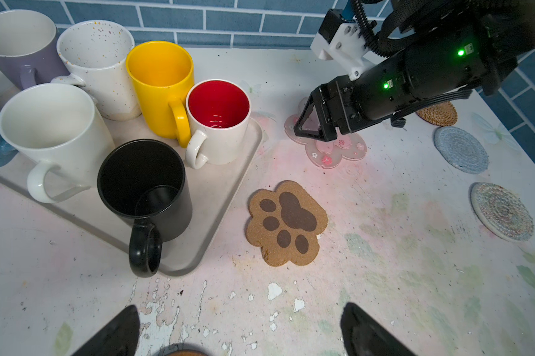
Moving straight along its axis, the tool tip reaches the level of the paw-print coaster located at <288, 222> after 188 mm.
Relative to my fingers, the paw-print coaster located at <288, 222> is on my right.
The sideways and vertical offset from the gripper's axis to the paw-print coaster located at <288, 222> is 70 mm right and 91 mm down.
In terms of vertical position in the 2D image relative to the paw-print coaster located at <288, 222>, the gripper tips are further down.
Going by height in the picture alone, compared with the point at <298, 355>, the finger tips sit higher.
